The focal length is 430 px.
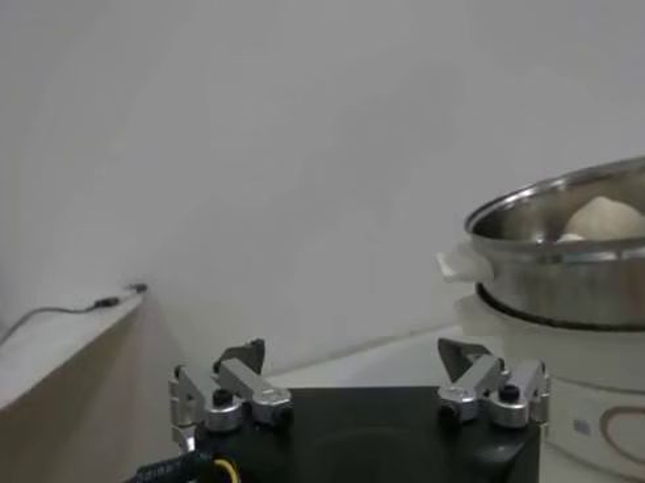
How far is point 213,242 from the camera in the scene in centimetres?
72.1

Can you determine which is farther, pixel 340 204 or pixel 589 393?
pixel 340 204

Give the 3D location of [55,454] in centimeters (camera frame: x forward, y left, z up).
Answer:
(80.5, 50.0, -40.0)

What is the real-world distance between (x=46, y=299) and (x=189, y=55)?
1.579ft

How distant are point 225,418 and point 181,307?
625 mm

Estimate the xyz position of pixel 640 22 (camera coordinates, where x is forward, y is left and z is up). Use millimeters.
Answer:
(631, -474, 325)

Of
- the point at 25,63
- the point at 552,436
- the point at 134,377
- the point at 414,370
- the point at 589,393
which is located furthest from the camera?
the point at 134,377

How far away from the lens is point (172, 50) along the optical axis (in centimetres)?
66.9

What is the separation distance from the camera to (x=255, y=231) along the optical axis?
0.715 meters

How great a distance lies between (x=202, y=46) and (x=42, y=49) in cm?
25.3

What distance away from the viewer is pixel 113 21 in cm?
66.5

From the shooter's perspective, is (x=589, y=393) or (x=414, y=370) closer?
(x=589, y=393)

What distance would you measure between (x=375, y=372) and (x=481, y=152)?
1.252ft

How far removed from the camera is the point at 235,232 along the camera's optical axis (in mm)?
717

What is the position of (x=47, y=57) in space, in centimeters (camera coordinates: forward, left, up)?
(67.8, 42.9, 28.8)

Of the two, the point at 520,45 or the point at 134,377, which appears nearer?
the point at 520,45

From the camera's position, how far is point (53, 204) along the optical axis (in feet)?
2.362

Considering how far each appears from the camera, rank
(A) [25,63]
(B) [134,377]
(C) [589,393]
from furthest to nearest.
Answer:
(B) [134,377] > (A) [25,63] > (C) [589,393]

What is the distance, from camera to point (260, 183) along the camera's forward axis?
0.701 m

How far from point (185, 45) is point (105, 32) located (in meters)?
0.125

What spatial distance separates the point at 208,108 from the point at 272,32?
0.152m

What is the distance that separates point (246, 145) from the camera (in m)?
0.691

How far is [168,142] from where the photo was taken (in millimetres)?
695
